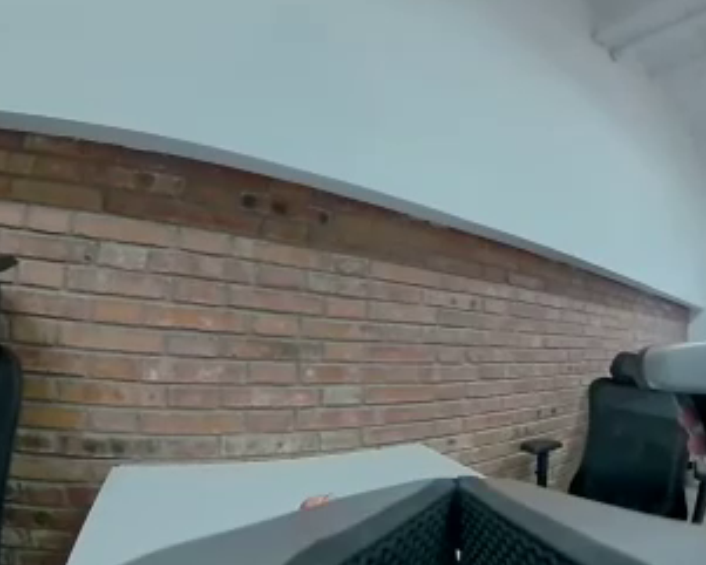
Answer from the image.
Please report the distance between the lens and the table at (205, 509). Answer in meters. 0.561 m
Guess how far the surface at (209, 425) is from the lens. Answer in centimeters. 77.7 cm
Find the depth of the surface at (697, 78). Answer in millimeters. 1679 mm
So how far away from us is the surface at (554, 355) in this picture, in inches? 50.1 in
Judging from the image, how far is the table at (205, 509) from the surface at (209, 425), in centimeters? 23.4 cm
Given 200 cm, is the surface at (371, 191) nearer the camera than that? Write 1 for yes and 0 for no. 1
